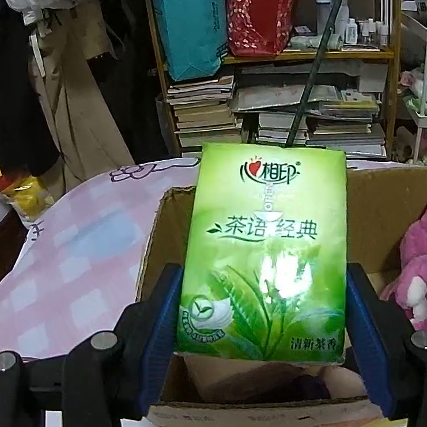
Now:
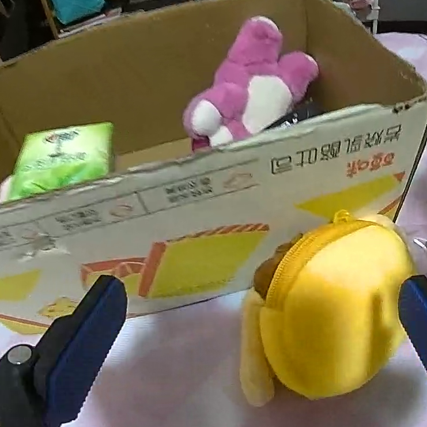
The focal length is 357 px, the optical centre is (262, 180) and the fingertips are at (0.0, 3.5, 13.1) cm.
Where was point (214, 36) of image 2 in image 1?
[409, 199]
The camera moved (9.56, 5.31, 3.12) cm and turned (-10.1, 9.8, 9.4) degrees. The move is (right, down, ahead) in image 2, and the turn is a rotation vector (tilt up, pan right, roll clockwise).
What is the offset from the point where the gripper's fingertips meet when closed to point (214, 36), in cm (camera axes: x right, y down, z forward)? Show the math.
Match in image 1: (409, 199)
Lens distortion: too large to triangulate
Depth by eye ≈ 22.6 cm
Right of the camera ≈ -3.3 cm
Down from the camera ≈ -9.7 cm
From the fingertips = (right, down, depth) − fingertips = (-3.3, -9.7, 22.6) − (0.0, 3.5, 13.1) = (-3.3, -13.2, 9.5) cm
Would closing now pinch that exact spot? no
